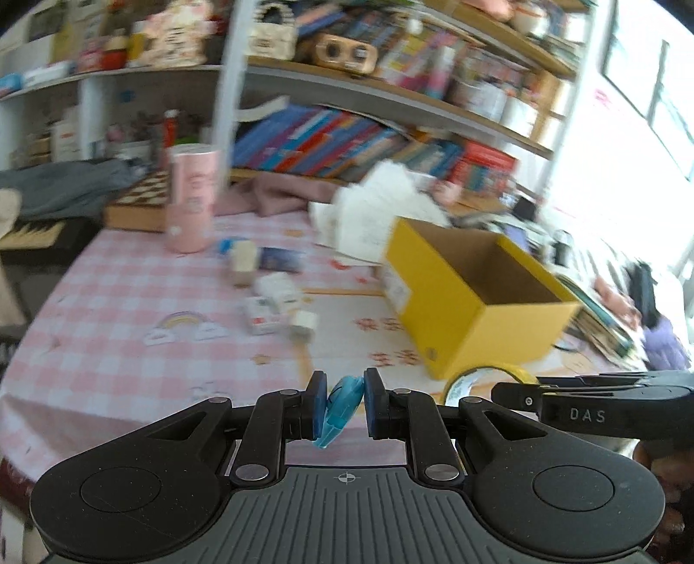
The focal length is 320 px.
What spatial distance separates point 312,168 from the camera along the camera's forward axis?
80.9 centimetres

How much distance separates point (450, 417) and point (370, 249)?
1.780ft

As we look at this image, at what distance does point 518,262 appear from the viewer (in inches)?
20.74

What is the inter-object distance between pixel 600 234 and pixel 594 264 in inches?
14.26

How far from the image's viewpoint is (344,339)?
40.7 cm

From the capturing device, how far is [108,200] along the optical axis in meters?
0.473

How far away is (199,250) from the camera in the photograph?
484 millimetres

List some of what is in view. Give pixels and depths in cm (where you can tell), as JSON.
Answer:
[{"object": "yellow cardboard box", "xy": [473, 300], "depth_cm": 33.0}, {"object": "yellow tape roll", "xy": [473, 382]}, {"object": "pink cylindrical tin", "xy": [191, 200], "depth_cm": 42.6}, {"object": "desk", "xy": [109, 313], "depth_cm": 33.0}, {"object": "small blue correction-tape dispenser", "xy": [342, 408], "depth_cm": 12.7}]

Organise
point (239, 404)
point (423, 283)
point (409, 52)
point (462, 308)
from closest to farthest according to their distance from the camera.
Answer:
point (239, 404), point (462, 308), point (423, 283), point (409, 52)

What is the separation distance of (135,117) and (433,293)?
920 mm

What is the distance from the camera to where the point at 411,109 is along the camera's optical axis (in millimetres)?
874

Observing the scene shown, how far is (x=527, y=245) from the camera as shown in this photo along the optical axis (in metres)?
0.742

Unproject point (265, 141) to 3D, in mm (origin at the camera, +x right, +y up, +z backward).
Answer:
(-212, 400, -736)

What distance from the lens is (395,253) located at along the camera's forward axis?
0.478 metres

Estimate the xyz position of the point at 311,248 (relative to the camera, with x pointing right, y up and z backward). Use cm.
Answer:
(-6.7, 9.2, -57.9)

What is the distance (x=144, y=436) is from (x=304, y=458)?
275 millimetres

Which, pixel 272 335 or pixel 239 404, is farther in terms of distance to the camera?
pixel 272 335

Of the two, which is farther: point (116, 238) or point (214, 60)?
point (214, 60)
